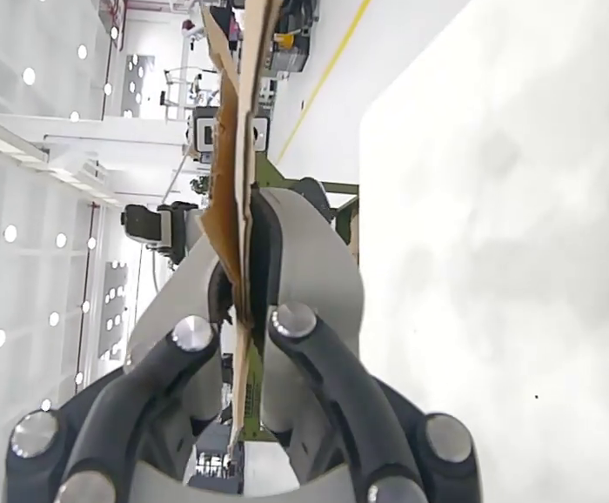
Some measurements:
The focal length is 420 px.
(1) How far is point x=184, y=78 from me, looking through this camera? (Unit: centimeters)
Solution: 612.2
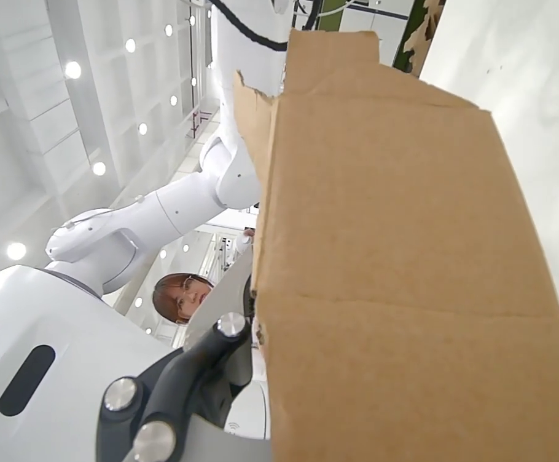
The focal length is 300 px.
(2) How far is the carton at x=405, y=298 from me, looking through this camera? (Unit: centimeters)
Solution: 6.1
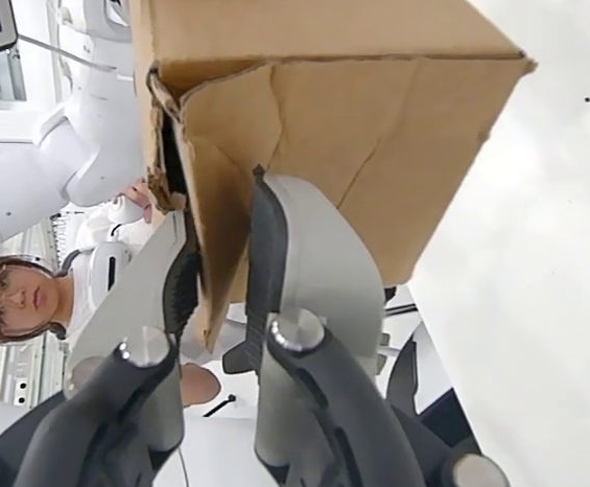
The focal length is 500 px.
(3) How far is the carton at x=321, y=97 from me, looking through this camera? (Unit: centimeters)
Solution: 11.0
